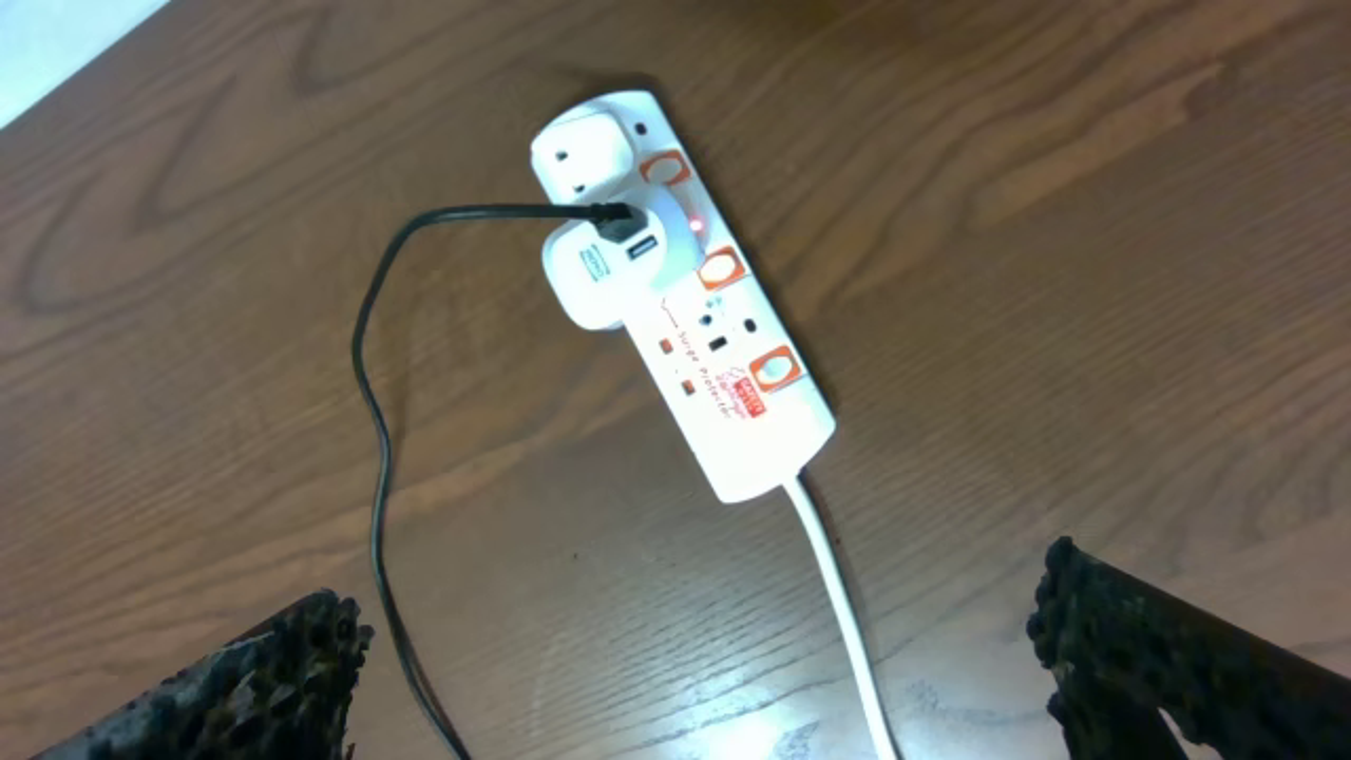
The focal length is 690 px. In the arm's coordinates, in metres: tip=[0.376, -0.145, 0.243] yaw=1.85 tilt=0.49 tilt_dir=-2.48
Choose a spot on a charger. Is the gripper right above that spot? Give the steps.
Charger: at (376, 423)
Spot straight below the gripper: (767, 466)
Gap right in the picture ≈ -0.219 m
Gap up in the picture ≈ 0.016 m
Picture right, in the arm's axes = (cos(yaw), sin(yaw)) = (cos(1.85), sin(1.85)) = (-0.276, 0.961)
Picture up, in the arm's axes = (-sin(yaw), cos(yaw)) = (-0.961, -0.276)
Move = gap right * picture right + gap up * picture up = -0.219 * (-0.276, 0.961) + 0.016 * (-0.961, -0.276) = (0.045, -0.215) m
New position = tip + move = (0.376, -0.145) + (0.045, -0.215) = (0.421, -0.360) m
Length of the move = sqrt(0.045^2 + (-0.215)^2) = 0.220 m
Lined up (within 0.02 m)? 0.220 >= 0.02, so no
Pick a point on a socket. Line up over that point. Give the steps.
Socket: at (684, 317)
Spot straight below the gripper: (767, 466)
Gap right in the picture ≈ -0.038 m
Gap up in the picture ≈ 0.069 m
Picture right, in the arm's axes = (cos(yaw), sin(yaw)) = (cos(1.85), sin(1.85)) = (-0.276, 0.961)
Picture up, in the arm's axes = (-sin(yaw), cos(yaw)) = (-0.961, -0.276)
Move = gap right * picture right + gap up * picture up = -0.038 * (-0.276, 0.961) + 0.069 * (-0.961, -0.276) = (-0.056, -0.056) m
New position = tip + move = (0.376, -0.145) + (-0.056, -0.056) = (0.320, -0.201) m
Length of the move = sqrt((-0.056)^2 + (-0.056)^2) = 0.079 m
Already lined up (within 0.02 m)? 0.079 >= 0.02, so no
